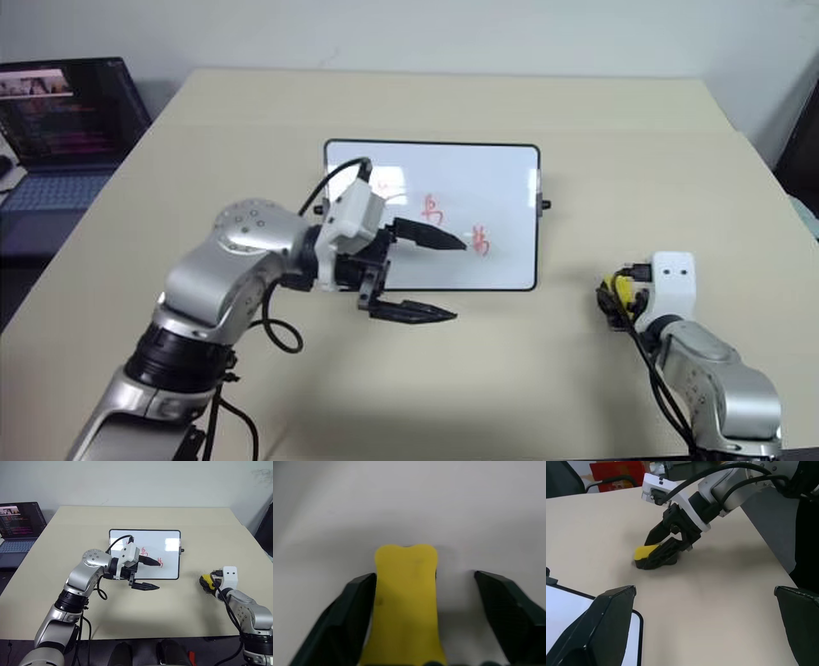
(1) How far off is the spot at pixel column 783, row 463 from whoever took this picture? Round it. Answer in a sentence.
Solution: Its depth is about 25 cm.
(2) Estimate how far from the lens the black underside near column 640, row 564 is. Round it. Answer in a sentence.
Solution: It's roughly 35 cm from the lens.
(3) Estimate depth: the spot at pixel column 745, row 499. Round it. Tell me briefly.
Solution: Close to 30 cm.
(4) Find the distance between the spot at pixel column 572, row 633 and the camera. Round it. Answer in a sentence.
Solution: It's 6 cm away.
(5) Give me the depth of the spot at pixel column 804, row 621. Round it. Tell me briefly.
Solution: Somewhere near 8 cm.
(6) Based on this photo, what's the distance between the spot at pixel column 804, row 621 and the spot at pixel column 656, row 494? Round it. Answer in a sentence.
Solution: I'd say 25 cm.
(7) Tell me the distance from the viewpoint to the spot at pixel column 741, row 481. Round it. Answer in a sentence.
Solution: I'd estimate 28 cm.
